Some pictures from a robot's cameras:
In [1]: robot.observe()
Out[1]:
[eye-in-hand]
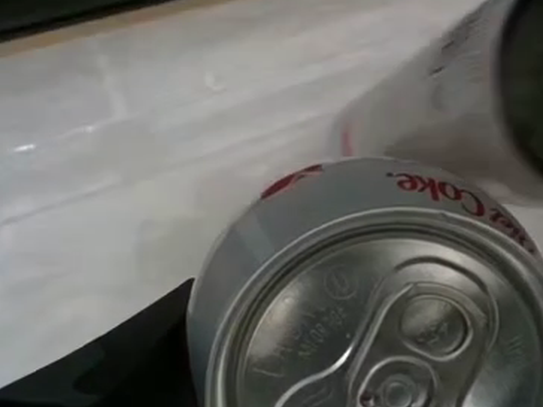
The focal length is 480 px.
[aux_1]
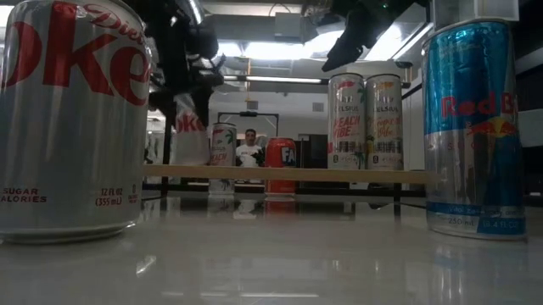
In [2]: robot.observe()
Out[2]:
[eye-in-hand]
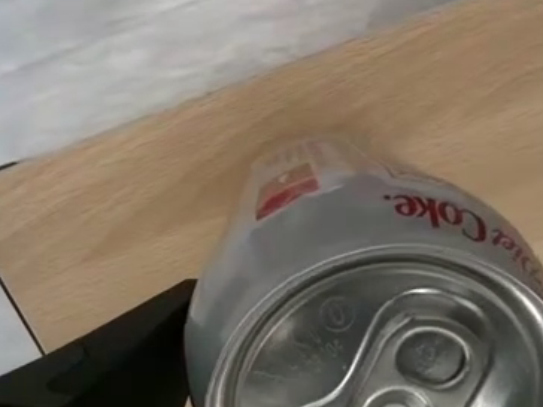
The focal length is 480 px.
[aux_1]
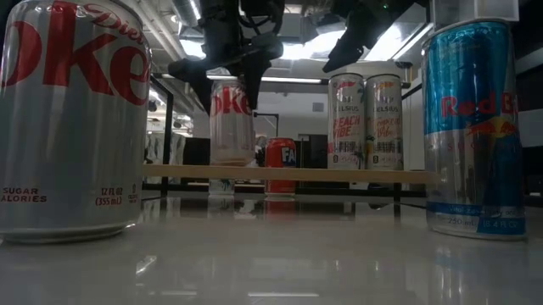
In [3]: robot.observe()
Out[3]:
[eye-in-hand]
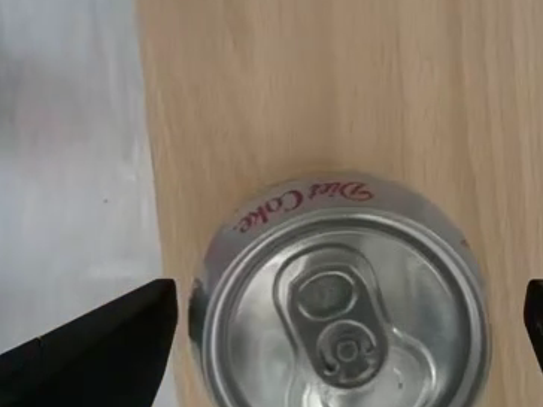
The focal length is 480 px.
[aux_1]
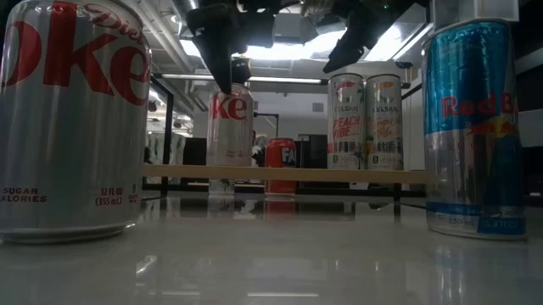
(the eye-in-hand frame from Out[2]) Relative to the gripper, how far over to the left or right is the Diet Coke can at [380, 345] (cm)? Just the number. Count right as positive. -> +0.3
